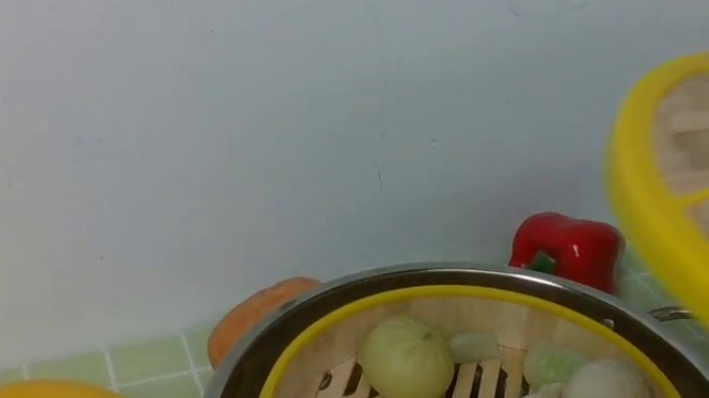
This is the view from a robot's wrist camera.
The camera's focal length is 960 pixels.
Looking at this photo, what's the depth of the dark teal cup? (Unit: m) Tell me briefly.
I can't spot any dark teal cup.
